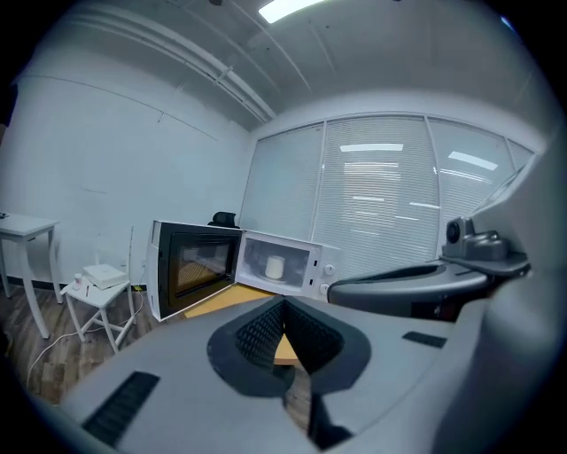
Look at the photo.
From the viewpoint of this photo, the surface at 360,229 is 44in away.
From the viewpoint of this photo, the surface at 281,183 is 66in away.
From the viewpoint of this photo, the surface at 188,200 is 62in away.
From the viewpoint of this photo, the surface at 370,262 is 40in away.
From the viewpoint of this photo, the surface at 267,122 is 78in away.
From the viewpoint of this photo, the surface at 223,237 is 18in away.
